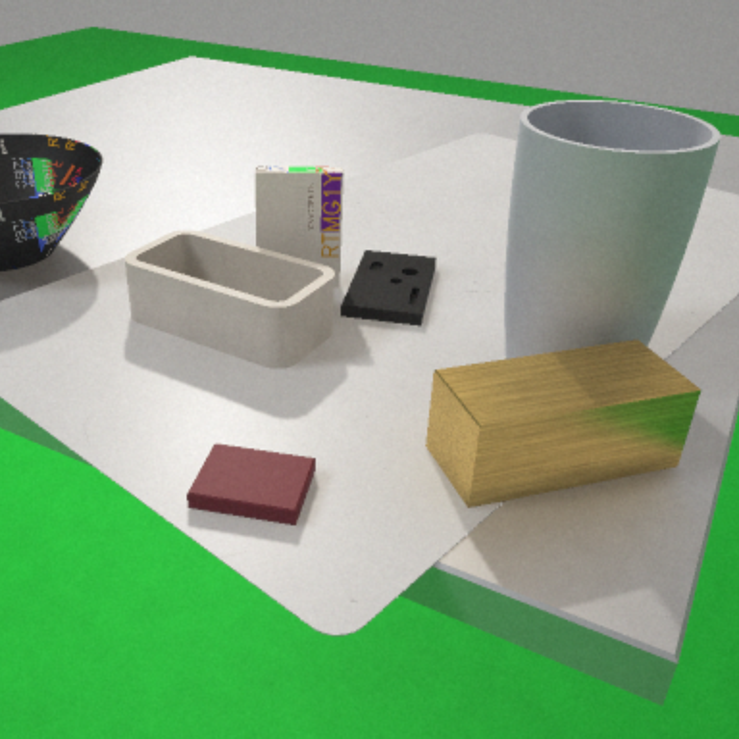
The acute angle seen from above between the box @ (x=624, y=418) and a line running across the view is 20°.
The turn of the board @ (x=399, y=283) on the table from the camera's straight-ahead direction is 8°.
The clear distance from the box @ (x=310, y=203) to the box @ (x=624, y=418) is 18.6cm.
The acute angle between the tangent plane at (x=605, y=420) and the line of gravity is 0°.
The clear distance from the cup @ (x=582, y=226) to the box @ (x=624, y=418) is 1.1cm.
